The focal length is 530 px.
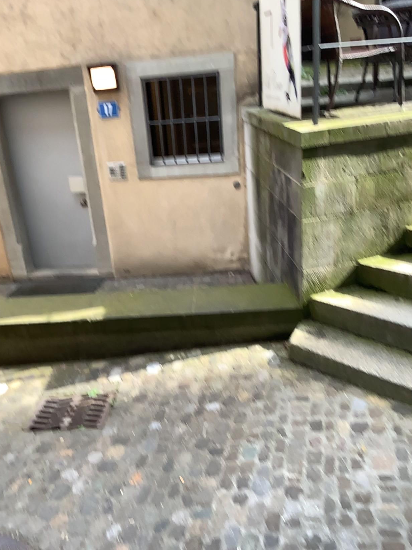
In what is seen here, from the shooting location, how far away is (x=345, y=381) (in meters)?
3.25

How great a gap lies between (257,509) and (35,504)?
109 centimetres

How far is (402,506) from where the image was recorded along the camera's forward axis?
234cm

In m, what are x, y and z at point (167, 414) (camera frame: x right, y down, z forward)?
(-0.23, 0.83, 3.19)

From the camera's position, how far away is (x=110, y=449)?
2949 mm

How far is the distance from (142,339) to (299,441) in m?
1.49

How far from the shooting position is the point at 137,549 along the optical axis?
2.29m

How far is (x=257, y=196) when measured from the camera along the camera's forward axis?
415cm

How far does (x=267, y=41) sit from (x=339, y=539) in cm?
321

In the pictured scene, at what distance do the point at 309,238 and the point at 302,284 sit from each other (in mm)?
345

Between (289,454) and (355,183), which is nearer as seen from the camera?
(289,454)

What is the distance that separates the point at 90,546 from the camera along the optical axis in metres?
2.33

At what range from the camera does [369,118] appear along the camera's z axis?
347 centimetres

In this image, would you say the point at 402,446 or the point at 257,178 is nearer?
the point at 402,446

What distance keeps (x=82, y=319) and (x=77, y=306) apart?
112 millimetres

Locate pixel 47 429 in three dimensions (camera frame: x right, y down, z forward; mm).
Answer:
(-952, 926, 3178)

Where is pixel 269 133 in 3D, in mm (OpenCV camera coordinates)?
(452, -994, 3798)

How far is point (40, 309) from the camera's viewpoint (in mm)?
3920

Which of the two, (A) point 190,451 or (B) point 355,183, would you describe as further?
(B) point 355,183

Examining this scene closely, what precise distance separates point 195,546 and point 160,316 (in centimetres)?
184

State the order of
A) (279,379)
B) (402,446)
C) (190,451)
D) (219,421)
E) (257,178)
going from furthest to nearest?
(257,178) > (279,379) > (219,421) > (190,451) > (402,446)

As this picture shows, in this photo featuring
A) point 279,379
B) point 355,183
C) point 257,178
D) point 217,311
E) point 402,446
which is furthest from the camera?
point 257,178

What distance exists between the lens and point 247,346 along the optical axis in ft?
12.4
